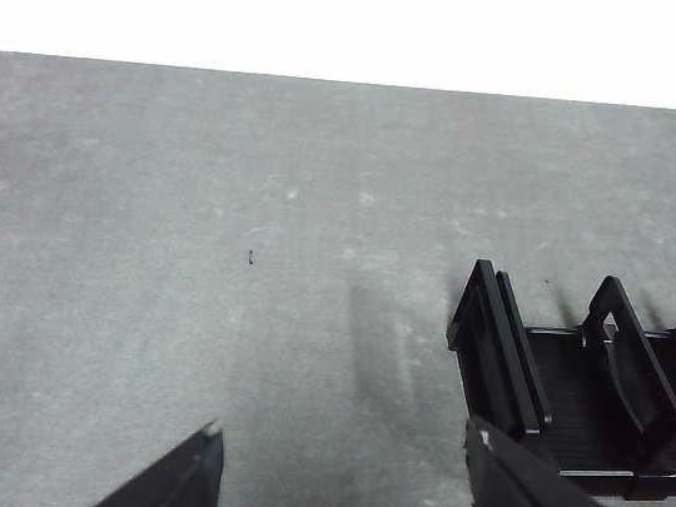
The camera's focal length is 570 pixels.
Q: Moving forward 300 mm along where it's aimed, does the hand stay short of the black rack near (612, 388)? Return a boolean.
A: False
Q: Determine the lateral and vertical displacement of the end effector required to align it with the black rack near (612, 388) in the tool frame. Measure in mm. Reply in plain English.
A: To center the black rack near (612, 388) on the tool axis, the gripper moves 169 mm to the right and 109 mm down.
